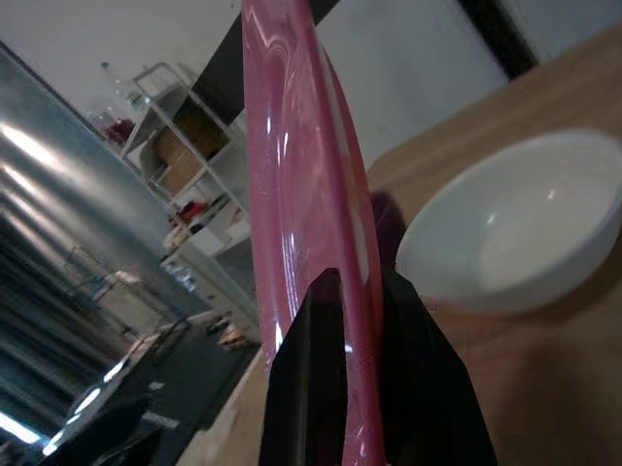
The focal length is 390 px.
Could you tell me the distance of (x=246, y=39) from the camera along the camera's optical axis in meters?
0.185

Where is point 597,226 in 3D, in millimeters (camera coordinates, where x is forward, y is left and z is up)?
(202, -148, 0)

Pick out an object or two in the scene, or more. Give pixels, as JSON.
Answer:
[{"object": "plate", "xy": [292, 194]}]

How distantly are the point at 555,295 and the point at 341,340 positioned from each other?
0.191 meters

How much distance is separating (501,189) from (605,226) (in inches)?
4.15

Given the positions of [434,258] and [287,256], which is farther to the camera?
[434,258]

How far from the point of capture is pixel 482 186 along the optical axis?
0.308 metres

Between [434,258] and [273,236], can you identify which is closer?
[273,236]

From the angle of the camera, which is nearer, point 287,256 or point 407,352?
point 407,352

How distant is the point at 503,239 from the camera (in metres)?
0.279

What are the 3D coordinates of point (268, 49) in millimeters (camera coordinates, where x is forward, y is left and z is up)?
(171, 18, 78)

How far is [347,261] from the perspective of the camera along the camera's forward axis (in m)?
0.077

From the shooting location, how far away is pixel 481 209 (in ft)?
0.999

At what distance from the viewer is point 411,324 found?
0.070 meters

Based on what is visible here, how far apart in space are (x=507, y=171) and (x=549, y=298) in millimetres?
118

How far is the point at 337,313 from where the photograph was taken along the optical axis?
7.4 cm

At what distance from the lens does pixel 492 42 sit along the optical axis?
80.7 cm

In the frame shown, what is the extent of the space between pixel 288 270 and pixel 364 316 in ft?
0.380
